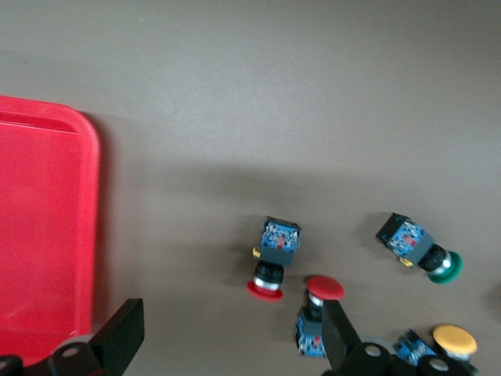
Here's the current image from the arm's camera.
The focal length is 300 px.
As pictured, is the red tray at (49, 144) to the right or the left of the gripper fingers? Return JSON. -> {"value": "left"}
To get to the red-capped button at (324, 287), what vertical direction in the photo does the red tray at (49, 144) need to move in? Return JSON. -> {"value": "down"}
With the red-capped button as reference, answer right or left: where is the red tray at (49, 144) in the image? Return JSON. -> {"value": "left"}
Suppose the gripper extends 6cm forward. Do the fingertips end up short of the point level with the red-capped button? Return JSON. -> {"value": true}
